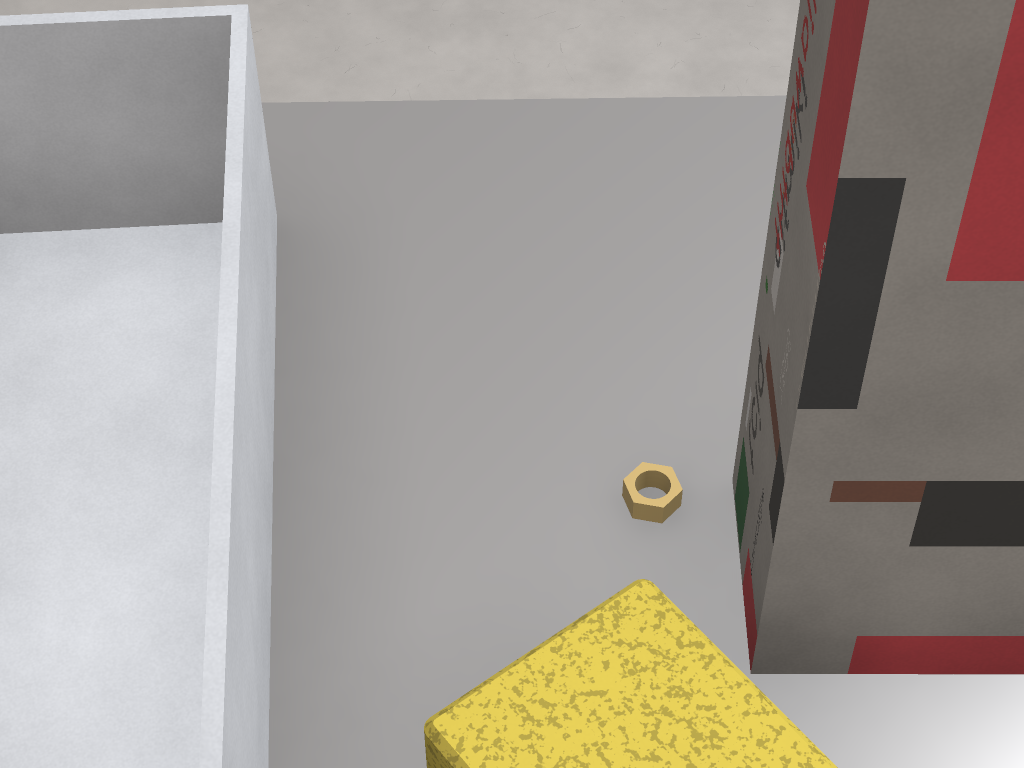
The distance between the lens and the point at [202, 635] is 435 millimeters.
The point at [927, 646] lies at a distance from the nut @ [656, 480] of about 80 millimeters.
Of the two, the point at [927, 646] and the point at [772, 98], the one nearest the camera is the point at [927, 646].
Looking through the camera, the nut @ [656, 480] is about 464 millimeters away.
